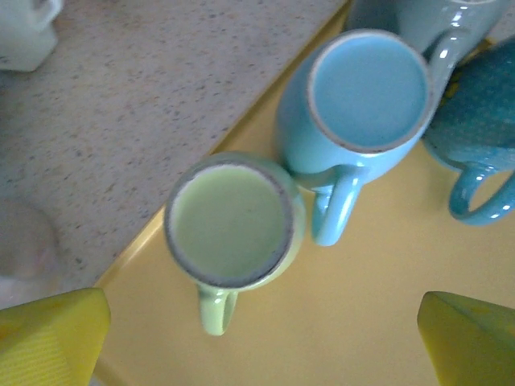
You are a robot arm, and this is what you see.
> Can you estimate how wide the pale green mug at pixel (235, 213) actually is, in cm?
6.0 cm
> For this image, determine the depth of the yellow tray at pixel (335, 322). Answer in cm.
23.3 cm
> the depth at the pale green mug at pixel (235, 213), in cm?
13.8 cm
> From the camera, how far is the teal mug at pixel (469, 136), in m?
0.192 m
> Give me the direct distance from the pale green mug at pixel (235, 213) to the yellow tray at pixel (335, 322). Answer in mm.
146 mm
